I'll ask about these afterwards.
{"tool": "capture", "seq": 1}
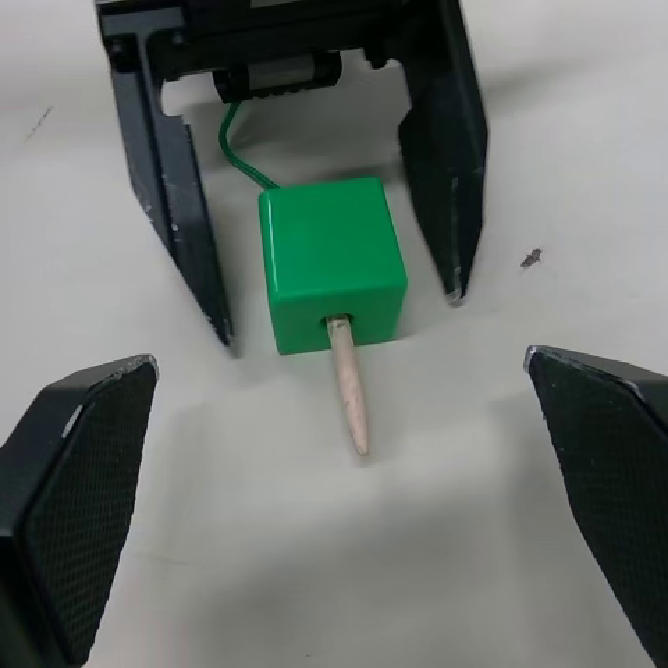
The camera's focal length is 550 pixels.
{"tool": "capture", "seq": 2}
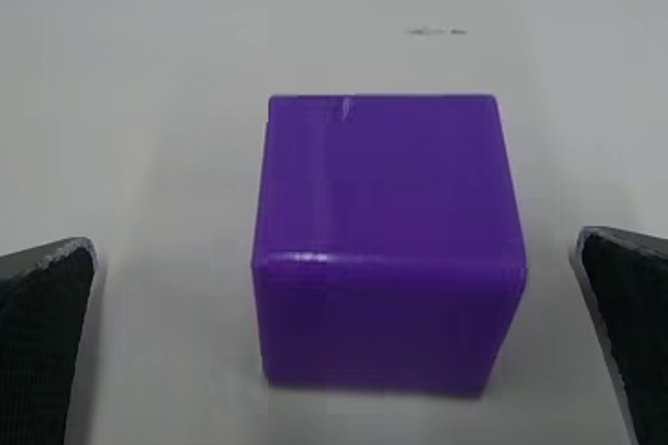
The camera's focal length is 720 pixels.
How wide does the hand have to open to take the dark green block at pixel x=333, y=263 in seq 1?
2.8 centimetres
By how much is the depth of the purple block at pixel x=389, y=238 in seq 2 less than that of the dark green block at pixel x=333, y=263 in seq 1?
3.2 centimetres
